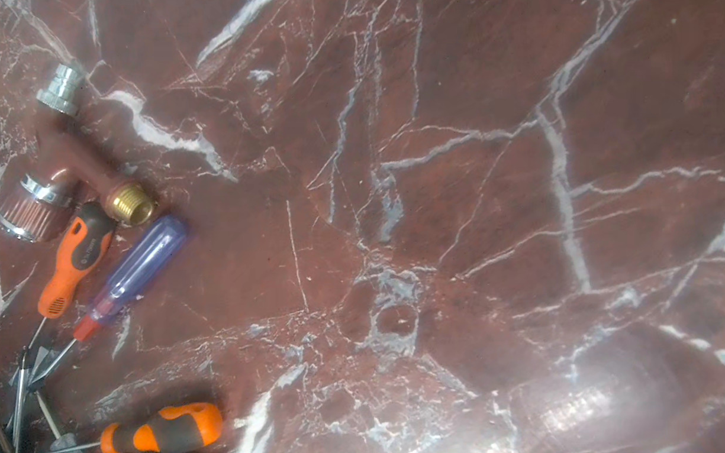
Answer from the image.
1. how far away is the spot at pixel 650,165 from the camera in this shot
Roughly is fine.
The depth is 8in.
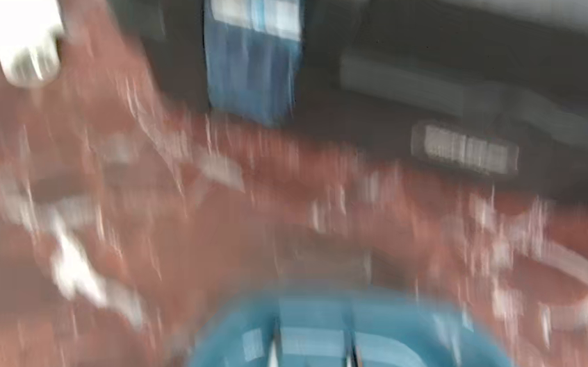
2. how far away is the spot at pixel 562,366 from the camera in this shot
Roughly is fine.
The depth is 12in.
